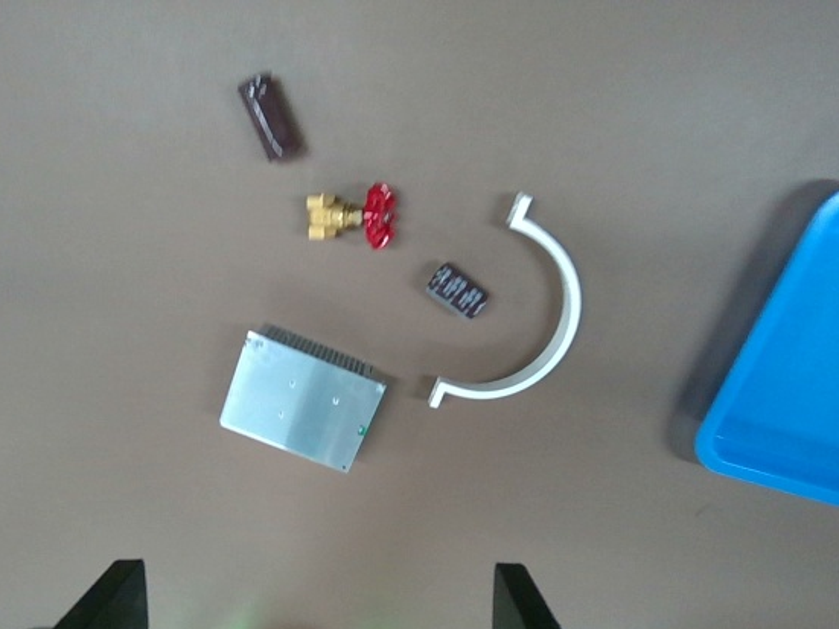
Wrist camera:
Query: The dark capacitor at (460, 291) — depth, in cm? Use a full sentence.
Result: The distance from the camera to the dark capacitor at (460, 291) is 49.8 centimeters.
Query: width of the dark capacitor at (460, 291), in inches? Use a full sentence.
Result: Width-wise, the dark capacitor at (460, 291) comes in at 1.2 inches.
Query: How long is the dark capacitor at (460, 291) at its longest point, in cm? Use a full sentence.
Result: From one end to the other, the dark capacitor at (460, 291) is roughly 5.2 centimeters.
